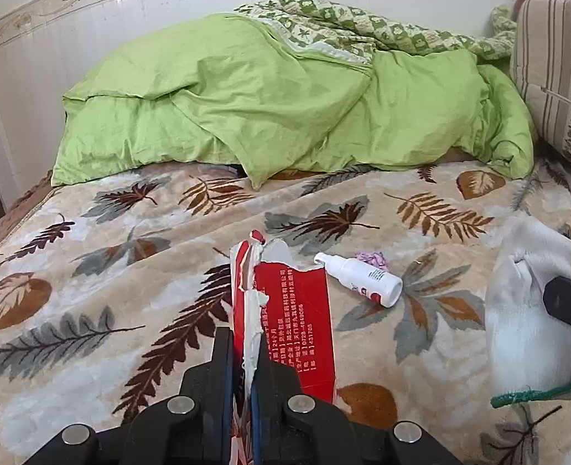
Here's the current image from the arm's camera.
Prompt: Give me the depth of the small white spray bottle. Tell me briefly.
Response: Depth: 31.8 centimeters.

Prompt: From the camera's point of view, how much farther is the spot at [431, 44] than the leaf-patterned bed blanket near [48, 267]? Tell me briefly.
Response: Something like 32.6 centimeters.

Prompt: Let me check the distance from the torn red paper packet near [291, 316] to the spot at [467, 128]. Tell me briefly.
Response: It comes to 71.0 centimeters.

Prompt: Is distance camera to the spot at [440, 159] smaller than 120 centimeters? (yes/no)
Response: Yes

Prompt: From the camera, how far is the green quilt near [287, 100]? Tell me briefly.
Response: It's about 57.6 centimeters away.

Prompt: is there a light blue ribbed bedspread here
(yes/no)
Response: No

